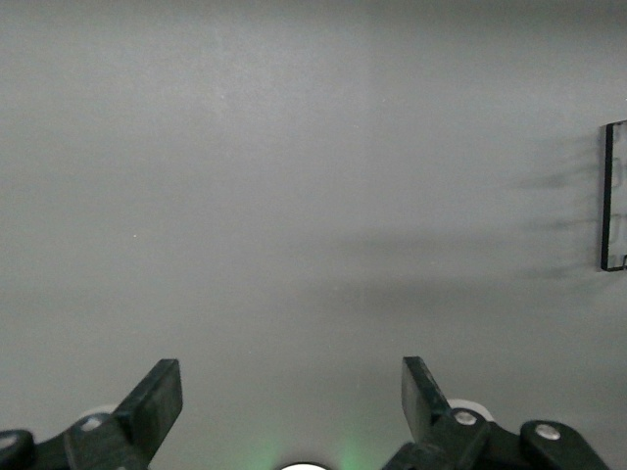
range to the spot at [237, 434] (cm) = 67.1
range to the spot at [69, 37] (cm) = 52.0
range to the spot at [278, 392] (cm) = 65.2
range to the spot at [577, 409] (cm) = 65.9
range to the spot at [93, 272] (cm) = 60.1
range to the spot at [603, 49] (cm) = 52.3
